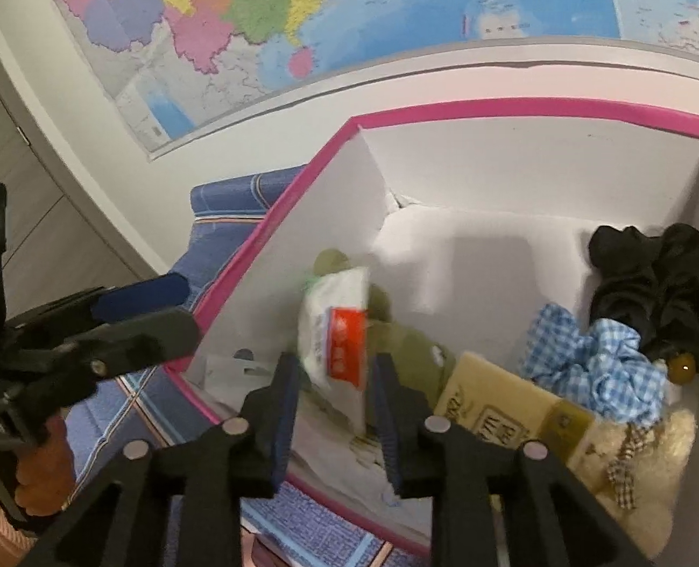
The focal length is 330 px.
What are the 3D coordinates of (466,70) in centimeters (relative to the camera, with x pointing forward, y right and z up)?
(20.3, 9.0, 16.0)

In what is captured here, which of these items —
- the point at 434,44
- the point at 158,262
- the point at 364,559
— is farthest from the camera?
the point at 158,262

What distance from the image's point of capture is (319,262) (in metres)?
0.21

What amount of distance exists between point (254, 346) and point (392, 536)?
0.15m

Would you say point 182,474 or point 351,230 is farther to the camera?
point 351,230

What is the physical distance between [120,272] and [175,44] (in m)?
1.21

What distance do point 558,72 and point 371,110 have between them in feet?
0.56

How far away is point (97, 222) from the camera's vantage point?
1.07 meters

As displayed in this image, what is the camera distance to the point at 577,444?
9.1 cm

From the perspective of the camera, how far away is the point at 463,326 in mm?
215

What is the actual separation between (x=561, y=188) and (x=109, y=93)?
0.76m

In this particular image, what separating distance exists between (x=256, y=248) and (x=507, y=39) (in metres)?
0.23

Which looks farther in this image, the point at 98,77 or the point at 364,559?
the point at 98,77

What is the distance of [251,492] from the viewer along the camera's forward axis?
0.07m

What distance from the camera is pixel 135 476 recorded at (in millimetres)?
54

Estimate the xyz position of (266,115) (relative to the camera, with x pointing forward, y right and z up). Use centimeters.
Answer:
(34.5, -9.5, 19.7)

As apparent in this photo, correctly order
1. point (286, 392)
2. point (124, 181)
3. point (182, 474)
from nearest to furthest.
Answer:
point (182, 474)
point (286, 392)
point (124, 181)

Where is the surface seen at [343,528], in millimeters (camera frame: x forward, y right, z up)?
(164, -2, -150)

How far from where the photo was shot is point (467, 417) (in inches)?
5.38

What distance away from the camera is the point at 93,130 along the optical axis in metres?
0.64

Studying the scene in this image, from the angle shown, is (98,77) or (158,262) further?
(158,262)

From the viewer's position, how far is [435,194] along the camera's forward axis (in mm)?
286

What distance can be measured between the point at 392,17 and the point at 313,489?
0.29 m
